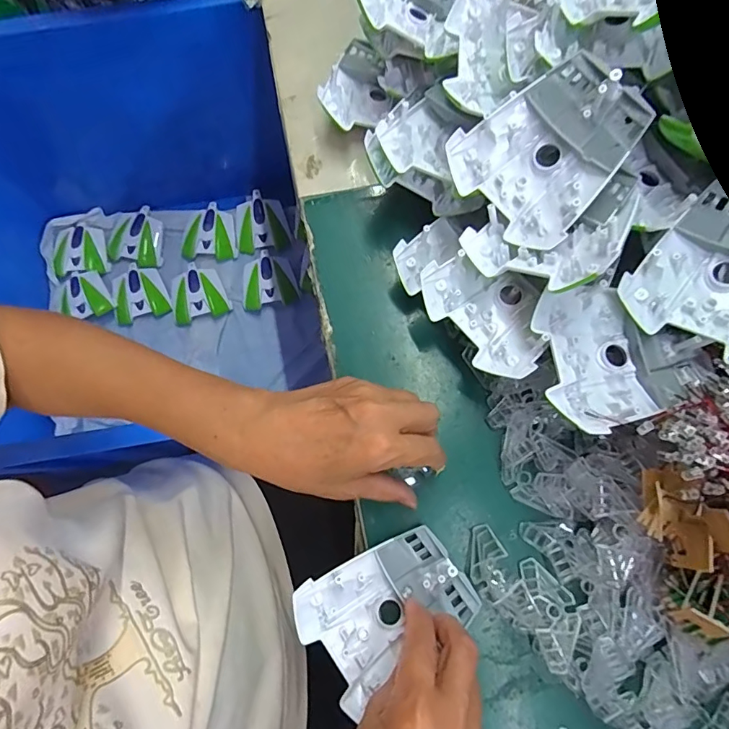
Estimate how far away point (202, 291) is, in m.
0.770
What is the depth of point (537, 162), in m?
0.297
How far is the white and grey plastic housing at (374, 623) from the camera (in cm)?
31.2
